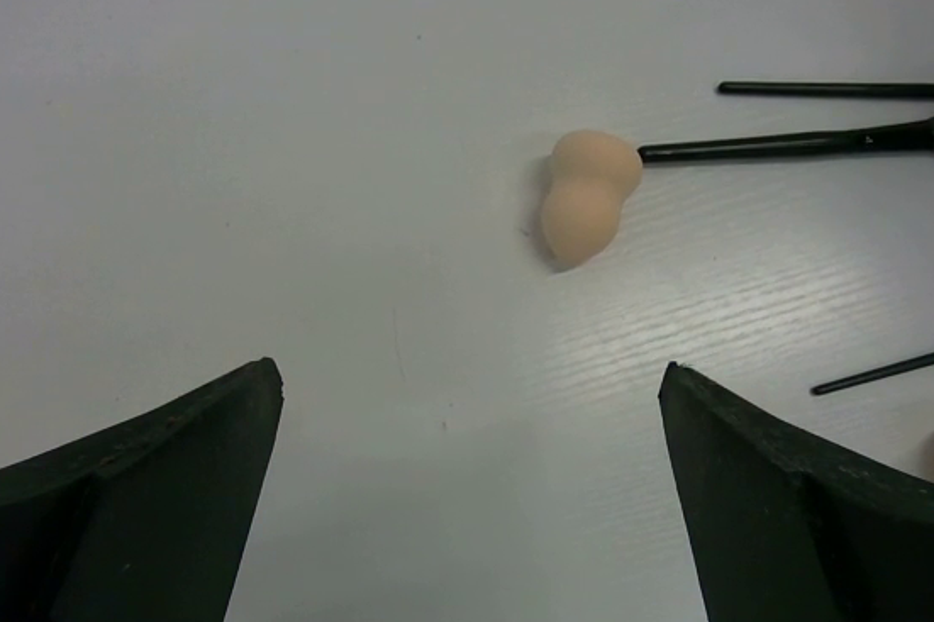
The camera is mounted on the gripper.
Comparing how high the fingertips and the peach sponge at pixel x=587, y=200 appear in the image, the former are lower.
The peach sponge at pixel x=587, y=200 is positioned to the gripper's right.
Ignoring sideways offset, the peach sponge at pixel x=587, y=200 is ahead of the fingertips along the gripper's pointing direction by 0.124 m.
